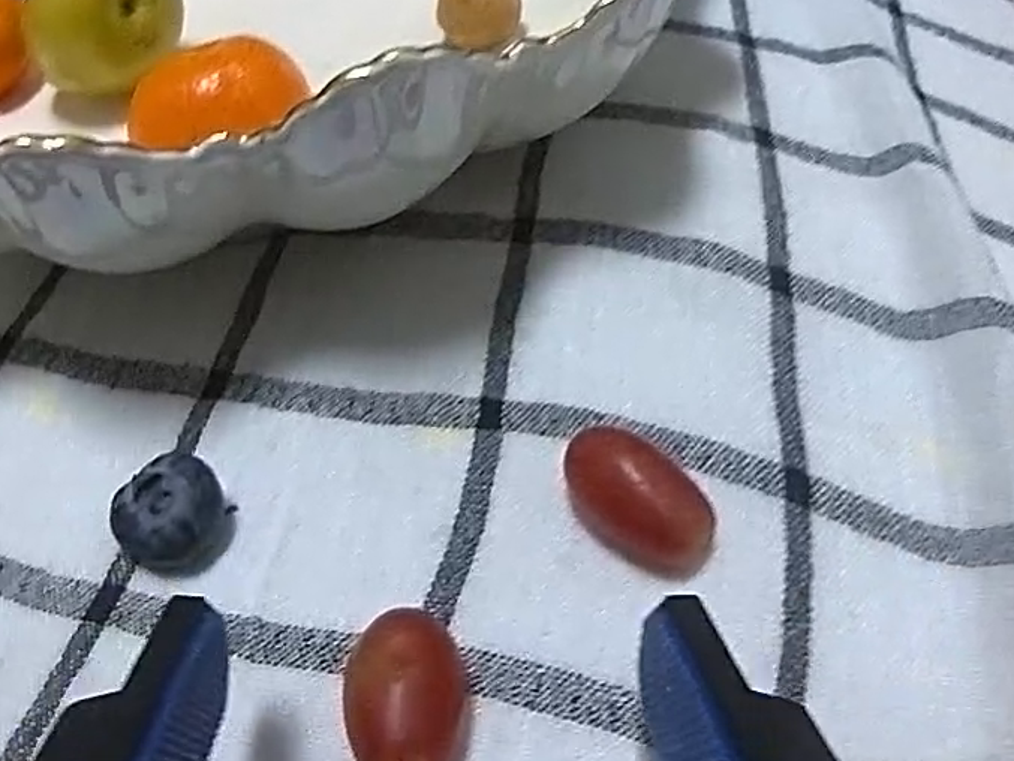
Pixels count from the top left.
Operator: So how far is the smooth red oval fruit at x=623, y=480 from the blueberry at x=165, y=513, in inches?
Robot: Around 3.2 inches
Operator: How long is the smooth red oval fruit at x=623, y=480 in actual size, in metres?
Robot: Around 0.031 metres
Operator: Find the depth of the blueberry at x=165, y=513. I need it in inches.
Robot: Around 6.2 inches
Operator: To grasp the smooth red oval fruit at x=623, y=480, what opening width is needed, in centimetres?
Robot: Around 1.9 centimetres
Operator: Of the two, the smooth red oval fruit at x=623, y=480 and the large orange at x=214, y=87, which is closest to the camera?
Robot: The smooth red oval fruit
